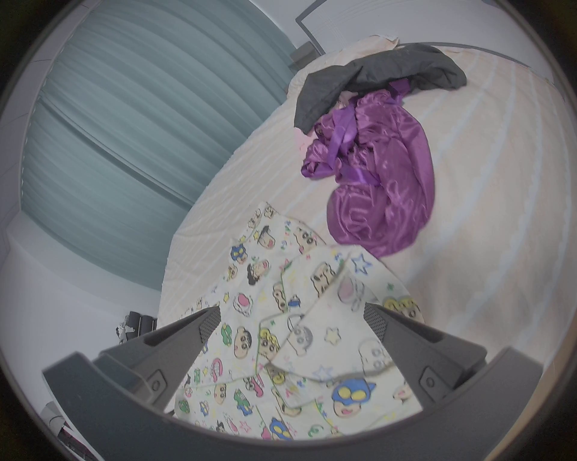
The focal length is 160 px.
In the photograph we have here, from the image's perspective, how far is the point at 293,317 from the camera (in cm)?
20.0

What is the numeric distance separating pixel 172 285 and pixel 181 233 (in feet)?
1.463

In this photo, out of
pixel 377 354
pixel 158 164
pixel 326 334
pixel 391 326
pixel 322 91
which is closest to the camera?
pixel 391 326

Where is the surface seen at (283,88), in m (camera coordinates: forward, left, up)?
(1.067, 0.048, 1.242)

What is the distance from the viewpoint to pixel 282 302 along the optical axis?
0.722 ft

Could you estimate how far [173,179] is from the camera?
1181mm

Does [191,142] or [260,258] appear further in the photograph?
[191,142]

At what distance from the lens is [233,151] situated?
1.255 m

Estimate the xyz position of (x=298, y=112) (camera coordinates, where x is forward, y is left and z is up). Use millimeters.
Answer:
(299, -22, 268)

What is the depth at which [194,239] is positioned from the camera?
27.05 inches

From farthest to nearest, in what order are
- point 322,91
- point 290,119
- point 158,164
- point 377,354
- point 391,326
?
point 158,164
point 290,119
point 322,91
point 377,354
point 391,326

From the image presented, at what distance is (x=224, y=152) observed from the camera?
1228 millimetres

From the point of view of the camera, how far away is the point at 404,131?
20.0cm

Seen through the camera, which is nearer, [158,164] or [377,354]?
[377,354]

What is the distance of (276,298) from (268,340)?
0.212ft

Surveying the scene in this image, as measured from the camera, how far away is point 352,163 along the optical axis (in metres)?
0.231

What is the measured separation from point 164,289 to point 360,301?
1.059 meters

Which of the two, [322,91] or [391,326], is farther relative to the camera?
[322,91]

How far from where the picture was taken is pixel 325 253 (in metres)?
0.205

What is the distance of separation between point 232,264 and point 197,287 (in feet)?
0.775

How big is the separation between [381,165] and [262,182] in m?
0.355

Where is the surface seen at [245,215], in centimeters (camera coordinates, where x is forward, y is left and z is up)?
(43.5, 12.2, 4.5)

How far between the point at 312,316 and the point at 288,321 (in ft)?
0.119
